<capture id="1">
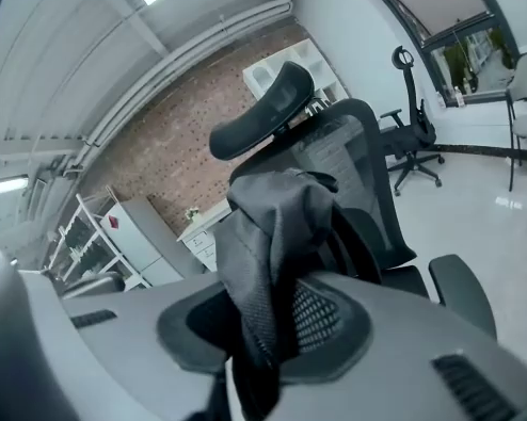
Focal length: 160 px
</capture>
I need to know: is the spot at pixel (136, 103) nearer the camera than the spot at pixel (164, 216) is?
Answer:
yep
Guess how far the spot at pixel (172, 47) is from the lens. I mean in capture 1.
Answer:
about 1.3m
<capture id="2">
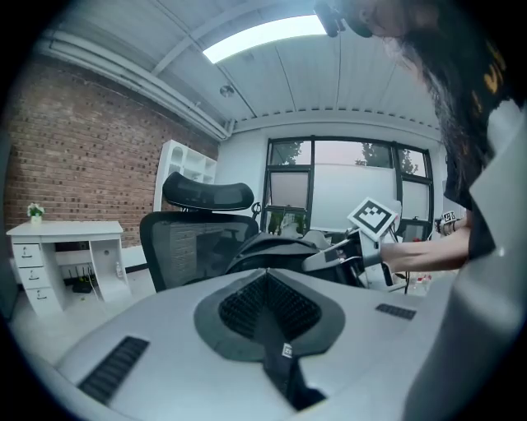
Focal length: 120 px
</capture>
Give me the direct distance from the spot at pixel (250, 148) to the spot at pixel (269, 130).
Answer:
about 0.5m
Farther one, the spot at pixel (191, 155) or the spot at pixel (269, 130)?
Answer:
the spot at pixel (269, 130)
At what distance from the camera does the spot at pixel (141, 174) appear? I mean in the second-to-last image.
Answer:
about 2.0m
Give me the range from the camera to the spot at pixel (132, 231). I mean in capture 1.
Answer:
about 1.6m
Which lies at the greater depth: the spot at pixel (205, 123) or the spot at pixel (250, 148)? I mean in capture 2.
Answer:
the spot at pixel (250, 148)
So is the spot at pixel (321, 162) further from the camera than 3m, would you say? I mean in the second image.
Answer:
nope
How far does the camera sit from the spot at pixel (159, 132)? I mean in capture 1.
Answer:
about 1.8m
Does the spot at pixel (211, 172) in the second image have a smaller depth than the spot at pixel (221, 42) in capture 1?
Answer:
nope
